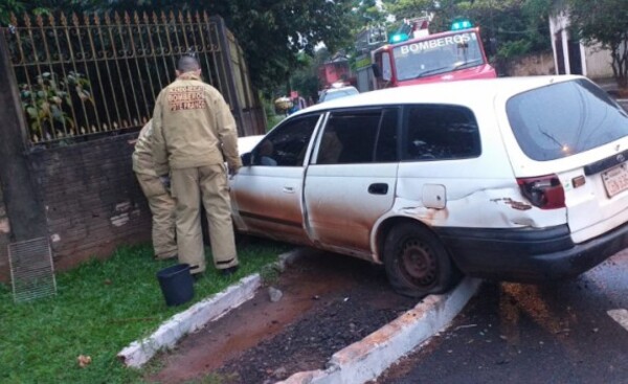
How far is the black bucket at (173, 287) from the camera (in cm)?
480.1
